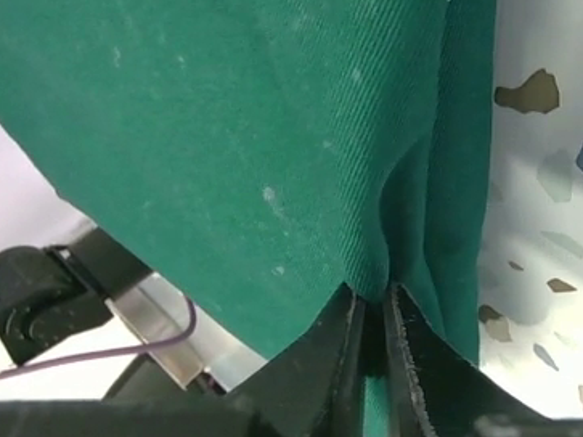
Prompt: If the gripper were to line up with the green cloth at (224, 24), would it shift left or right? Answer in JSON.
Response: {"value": "left"}

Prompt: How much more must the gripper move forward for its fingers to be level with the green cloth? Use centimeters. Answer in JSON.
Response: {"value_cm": 4.2}

